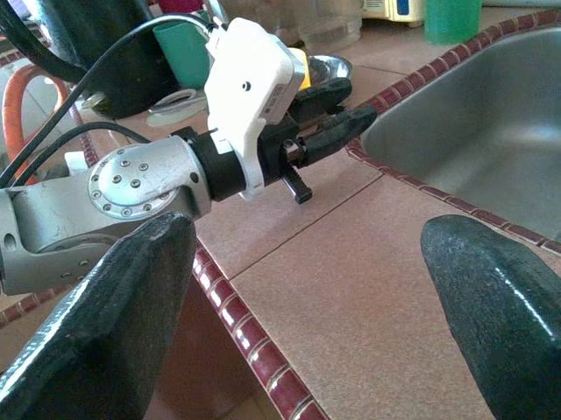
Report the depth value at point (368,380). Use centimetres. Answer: 16.2 cm.
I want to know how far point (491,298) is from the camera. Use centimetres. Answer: 6.9 cm.
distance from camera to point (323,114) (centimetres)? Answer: 31.6 cm.
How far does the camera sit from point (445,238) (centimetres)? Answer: 8.6 cm.
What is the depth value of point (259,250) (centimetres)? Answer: 24.5 cm.
